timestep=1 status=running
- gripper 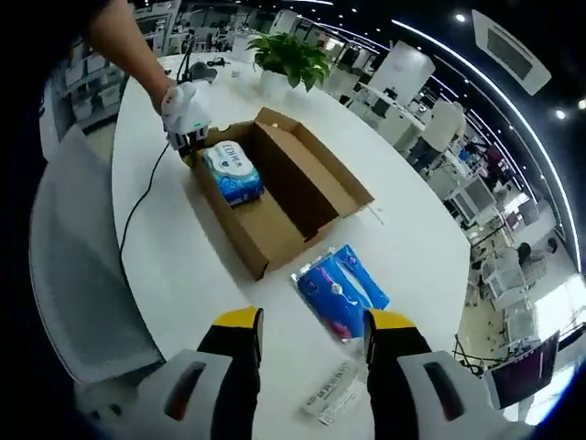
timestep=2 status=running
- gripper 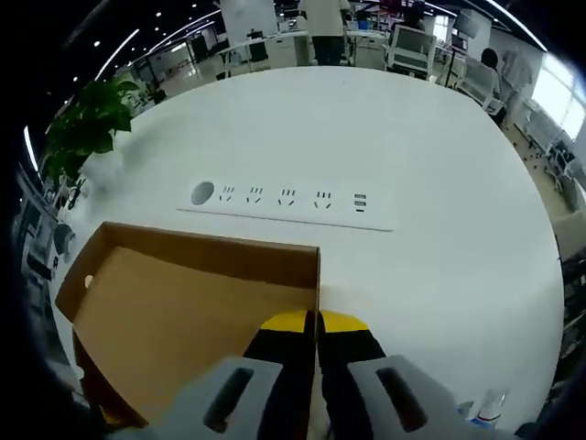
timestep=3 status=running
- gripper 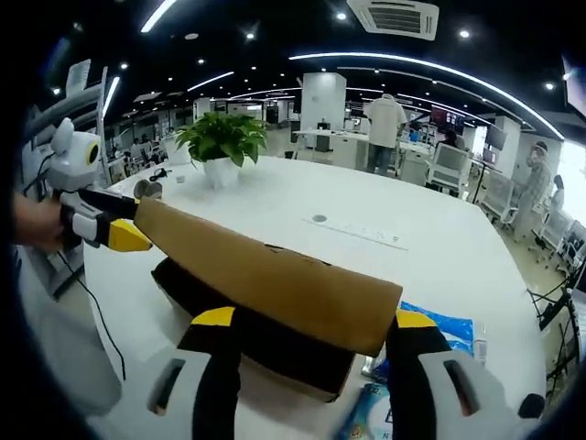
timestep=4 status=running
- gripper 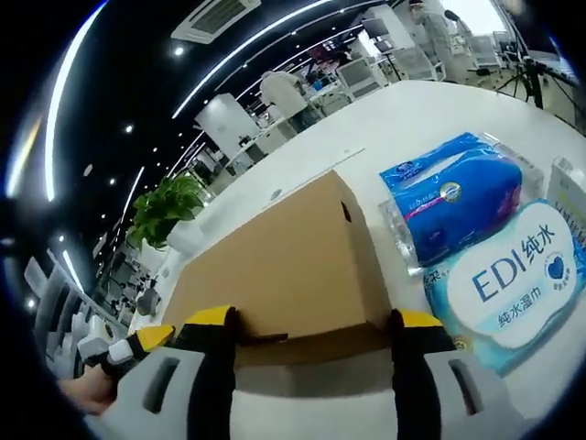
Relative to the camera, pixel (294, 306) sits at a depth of 9.2 cm.
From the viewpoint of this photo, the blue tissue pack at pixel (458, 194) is 11.8 cm away.
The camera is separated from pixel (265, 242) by 15.1 cm.
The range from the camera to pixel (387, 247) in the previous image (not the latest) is 43.2 cm.
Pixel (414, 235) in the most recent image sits 13.5 cm from the camera.
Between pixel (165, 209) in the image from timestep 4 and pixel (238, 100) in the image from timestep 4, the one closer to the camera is pixel (165, 209) in the image from timestep 4.
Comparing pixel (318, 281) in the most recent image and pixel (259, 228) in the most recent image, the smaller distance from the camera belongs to pixel (318, 281) in the most recent image.
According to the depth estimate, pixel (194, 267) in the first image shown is 25.8 cm from the camera.
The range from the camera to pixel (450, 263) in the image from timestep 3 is 37.8 cm.
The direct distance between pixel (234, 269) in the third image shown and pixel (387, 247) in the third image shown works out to 40.4 cm.
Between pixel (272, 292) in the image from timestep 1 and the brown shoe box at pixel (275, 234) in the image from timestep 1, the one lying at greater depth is the brown shoe box at pixel (275, 234) in the image from timestep 1.
